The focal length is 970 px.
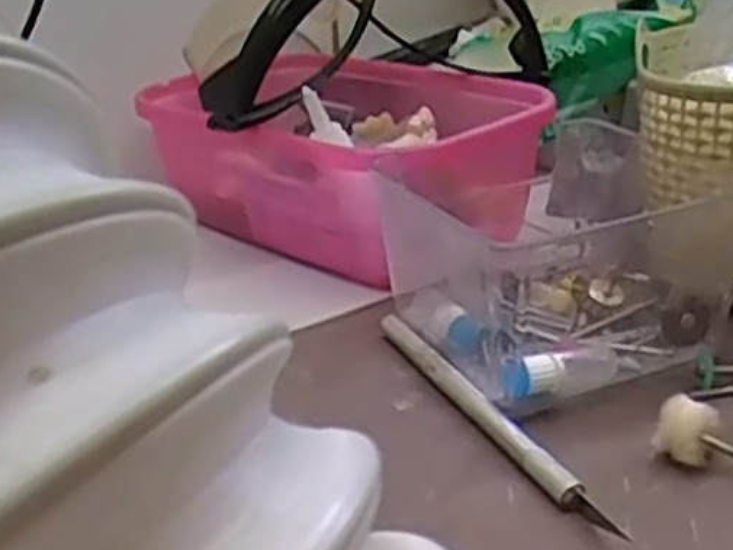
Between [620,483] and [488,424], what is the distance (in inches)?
1.66

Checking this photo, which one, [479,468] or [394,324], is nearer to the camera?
[479,468]

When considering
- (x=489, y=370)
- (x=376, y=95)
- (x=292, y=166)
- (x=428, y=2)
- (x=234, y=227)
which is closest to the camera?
(x=489, y=370)

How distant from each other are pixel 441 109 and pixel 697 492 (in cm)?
25.6

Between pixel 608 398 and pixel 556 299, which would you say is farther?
pixel 556 299

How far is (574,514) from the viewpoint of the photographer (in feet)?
0.849

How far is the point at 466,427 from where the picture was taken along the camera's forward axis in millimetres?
300

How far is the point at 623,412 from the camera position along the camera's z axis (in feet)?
0.996

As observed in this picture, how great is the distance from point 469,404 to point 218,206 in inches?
7.62

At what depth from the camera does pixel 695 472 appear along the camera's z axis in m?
0.273

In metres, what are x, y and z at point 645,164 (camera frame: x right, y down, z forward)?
(0.101, -0.040, 0.356)

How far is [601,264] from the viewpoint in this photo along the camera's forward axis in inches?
13.97

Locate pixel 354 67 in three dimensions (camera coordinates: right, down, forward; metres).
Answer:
(-0.006, -0.107, 0.502)

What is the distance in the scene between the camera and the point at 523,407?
298mm

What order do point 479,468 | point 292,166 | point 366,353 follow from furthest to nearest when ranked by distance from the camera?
point 292,166
point 366,353
point 479,468

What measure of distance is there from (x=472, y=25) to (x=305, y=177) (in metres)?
0.200

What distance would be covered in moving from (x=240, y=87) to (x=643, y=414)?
20.2 cm

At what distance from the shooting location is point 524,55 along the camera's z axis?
48.0 cm

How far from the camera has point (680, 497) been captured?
0.870 feet

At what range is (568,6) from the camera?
1.819 ft

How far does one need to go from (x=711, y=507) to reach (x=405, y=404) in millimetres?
97

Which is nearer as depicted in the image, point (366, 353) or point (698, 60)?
point (366, 353)

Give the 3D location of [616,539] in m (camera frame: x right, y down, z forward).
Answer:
(0.063, 0.066, 0.247)
